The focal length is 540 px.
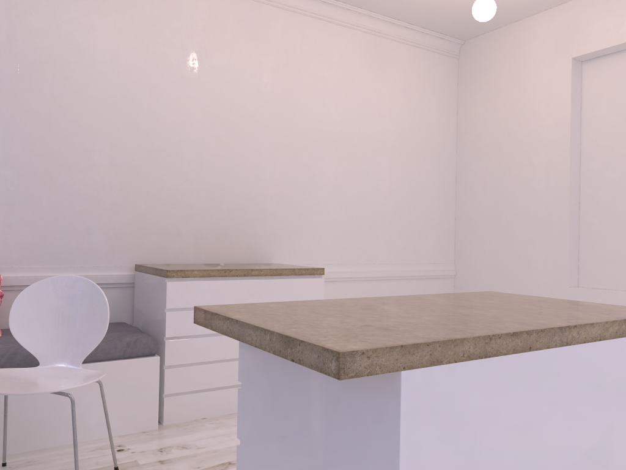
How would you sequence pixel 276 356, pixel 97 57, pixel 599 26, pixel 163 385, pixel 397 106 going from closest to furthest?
1. pixel 276 356
2. pixel 163 385
3. pixel 97 57
4. pixel 599 26
5. pixel 397 106

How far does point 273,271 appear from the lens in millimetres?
3310

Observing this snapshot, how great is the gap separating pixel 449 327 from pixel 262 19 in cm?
347

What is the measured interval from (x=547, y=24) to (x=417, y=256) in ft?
7.15

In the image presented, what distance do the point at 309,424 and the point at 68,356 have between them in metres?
1.61

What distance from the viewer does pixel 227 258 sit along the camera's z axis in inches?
153

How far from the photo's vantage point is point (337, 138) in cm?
442

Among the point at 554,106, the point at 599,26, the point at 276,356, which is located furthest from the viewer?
the point at 554,106

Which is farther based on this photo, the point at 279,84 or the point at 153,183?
the point at 279,84

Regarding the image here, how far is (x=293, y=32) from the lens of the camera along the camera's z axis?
13.8ft

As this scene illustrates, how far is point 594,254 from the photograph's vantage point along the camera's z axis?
4.16 m

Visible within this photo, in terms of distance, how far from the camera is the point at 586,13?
4118 mm

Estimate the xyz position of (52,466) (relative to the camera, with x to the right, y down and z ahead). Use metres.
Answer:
(-1.15, 1.02, 2.40)

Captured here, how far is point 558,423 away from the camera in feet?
3.89

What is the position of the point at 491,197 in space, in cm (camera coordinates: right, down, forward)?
(159, -33, 483)

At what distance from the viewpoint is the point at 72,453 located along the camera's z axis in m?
2.54

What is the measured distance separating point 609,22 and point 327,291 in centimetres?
290

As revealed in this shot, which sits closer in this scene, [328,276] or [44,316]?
[44,316]

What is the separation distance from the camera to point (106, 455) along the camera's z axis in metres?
2.52

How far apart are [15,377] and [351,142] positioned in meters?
3.05

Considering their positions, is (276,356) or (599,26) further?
(599,26)

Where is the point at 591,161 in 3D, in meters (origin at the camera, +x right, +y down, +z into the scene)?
(2.16, -0.57, 4.20)

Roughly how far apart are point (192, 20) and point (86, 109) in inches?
38.5
